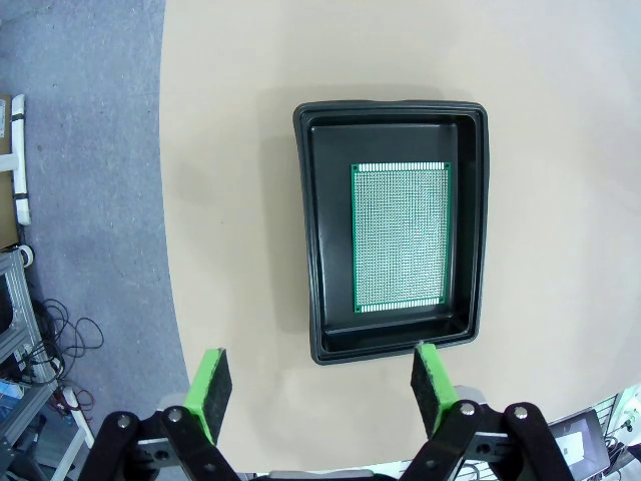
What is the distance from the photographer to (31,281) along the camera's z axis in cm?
109.9

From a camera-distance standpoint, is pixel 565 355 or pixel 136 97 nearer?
pixel 565 355

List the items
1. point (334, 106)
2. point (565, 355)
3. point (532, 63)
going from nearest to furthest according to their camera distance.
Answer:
point (334, 106) → point (532, 63) → point (565, 355)

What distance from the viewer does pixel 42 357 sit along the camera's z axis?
1.05 meters

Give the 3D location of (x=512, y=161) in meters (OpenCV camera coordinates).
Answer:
(0.164, -0.072, 0.274)

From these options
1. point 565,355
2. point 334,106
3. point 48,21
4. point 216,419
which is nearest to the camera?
point 216,419

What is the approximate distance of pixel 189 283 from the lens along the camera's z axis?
0.904ft

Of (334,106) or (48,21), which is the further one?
(48,21)

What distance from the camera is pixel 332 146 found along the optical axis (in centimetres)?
25.6

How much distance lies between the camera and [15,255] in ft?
3.15

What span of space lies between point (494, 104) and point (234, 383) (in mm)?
329

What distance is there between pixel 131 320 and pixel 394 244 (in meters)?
1.21

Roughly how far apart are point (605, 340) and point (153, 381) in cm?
144.1

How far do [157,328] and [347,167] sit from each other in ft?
3.88

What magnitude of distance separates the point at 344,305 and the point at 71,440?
181.6 cm

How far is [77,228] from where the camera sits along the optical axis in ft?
3.54

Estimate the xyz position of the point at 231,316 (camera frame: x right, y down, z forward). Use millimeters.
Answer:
(-72, 58, 287)

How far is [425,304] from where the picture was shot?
0.30 meters

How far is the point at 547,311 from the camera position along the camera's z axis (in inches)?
12.65

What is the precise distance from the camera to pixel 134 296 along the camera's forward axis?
1166mm

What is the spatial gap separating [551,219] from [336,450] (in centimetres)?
31.7

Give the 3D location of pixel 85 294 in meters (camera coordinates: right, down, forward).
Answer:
(-0.873, 0.180, 1.143)
